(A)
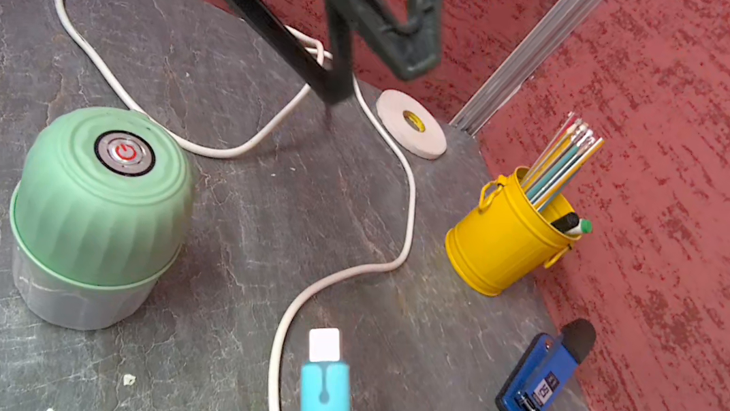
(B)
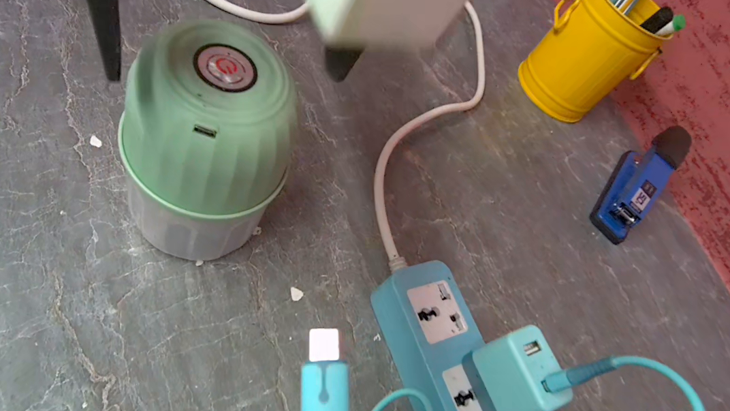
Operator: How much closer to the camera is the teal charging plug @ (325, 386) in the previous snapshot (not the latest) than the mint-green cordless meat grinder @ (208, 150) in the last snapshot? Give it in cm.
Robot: 10.4 centimeters
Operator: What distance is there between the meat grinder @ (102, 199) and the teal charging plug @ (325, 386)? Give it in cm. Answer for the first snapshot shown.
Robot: 16.5 centimeters
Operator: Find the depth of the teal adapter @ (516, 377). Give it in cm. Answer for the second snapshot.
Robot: 24.0 centimeters
